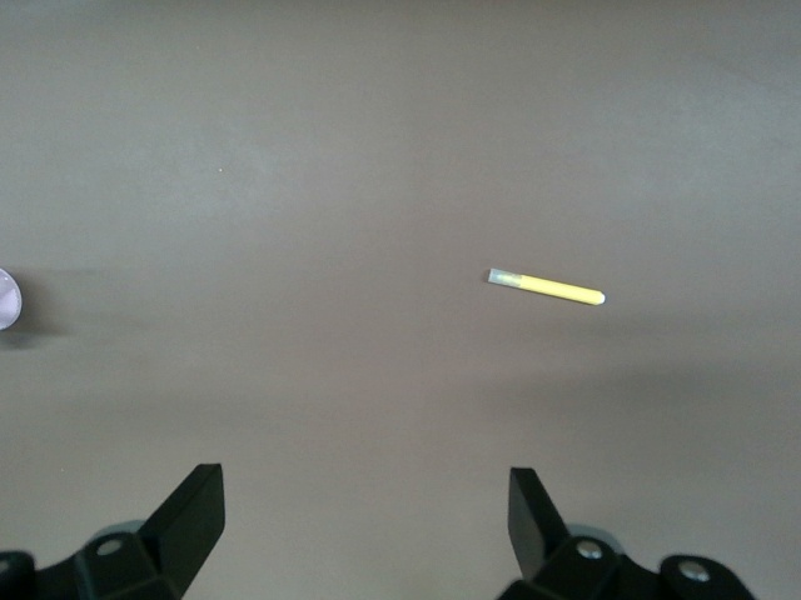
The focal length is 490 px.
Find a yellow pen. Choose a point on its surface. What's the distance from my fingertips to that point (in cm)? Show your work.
Where the fingertips would meet: at (371, 478), depth ~ 16.4 cm
Yellow pen: at (547, 288), depth ~ 55.2 cm
Ahead = object depth - fingertip depth = 55.2 - 16.4 = 38.8 cm
Right of the fingertips ~ 17.5 cm
Down from the fingertips ~ -7.6 cm
Total distance = sqrt(ahead**2 + right**2 + down**2) = sqrt(38.8**2 + 17.5**2 + (-7.6)**2) = 43.2 cm
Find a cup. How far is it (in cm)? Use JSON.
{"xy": [6, 299], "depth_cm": 55.3}
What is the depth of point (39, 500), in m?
0.622
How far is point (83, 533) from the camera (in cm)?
62.7
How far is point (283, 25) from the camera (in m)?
0.522
